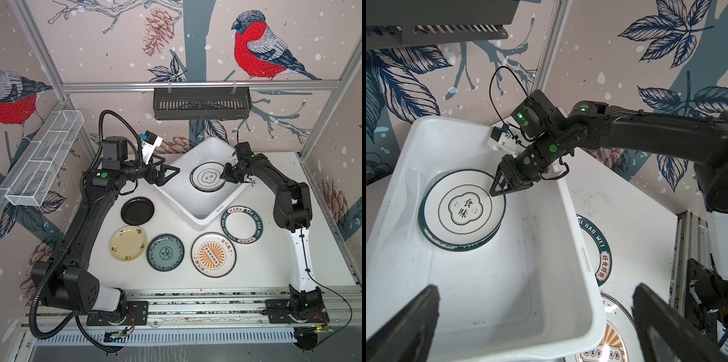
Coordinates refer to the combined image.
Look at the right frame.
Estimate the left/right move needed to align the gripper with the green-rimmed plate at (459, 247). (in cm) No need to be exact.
left: 15
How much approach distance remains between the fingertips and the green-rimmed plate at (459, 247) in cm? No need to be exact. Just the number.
25
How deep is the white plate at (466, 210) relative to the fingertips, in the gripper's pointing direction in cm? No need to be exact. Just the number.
34
